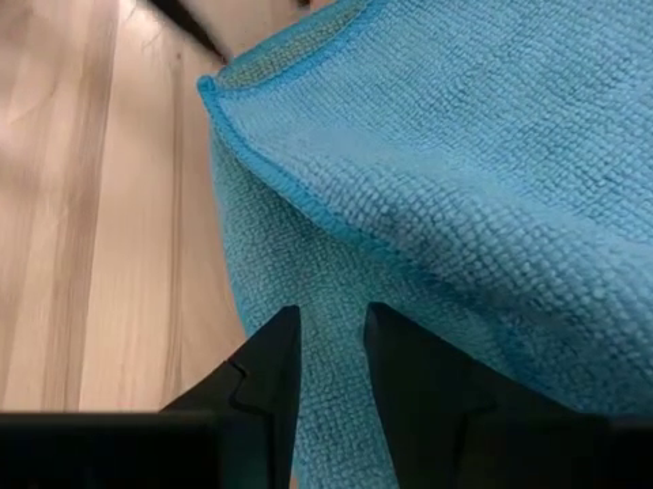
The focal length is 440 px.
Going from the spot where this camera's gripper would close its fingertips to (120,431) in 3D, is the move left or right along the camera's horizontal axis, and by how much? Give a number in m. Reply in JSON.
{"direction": "left", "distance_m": 0.018}

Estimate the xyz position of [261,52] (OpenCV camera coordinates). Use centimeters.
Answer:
(-2.1, -6.3, 14.3)

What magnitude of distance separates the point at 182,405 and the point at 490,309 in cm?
6.2

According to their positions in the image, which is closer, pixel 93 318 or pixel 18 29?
pixel 93 318

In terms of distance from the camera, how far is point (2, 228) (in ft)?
0.575

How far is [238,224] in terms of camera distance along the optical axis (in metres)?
0.126

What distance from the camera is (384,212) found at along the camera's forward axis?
9.9 cm

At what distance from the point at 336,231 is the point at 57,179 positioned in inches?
5.11

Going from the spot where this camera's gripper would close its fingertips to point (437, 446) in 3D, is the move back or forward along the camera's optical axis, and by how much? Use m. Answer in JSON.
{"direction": "back", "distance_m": 0.041}

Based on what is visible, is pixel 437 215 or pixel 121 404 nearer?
pixel 437 215

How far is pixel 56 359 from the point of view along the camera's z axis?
0.139m

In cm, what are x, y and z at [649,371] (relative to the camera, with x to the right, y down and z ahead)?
(5.3, 2.1, 7.6)

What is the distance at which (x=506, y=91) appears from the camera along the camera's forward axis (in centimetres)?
11.5

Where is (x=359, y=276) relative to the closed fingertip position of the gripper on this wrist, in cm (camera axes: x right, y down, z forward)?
(0.7, -1.1, 0.1)

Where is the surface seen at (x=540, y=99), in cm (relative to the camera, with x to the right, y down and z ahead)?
(5.1, -3.5, 11.1)

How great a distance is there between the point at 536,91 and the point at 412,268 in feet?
0.181

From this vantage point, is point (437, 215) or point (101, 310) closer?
point (437, 215)

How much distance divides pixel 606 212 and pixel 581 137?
20 mm

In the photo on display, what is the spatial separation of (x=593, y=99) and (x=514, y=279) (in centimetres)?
5.2

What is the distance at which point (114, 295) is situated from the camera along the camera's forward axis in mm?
137

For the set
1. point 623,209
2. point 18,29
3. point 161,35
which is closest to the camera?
point 623,209

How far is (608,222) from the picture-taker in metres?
0.094

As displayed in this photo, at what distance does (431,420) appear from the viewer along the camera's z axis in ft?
0.232

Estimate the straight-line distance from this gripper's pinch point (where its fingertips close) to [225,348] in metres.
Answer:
0.031

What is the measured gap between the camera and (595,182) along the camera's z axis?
0.325 feet

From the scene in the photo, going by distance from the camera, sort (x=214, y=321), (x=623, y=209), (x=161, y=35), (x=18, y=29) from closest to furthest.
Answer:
1. (x=623, y=209)
2. (x=214, y=321)
3. (x=161, y=35)
4. (x=18, y=29)

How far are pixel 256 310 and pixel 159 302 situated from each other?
33 mm
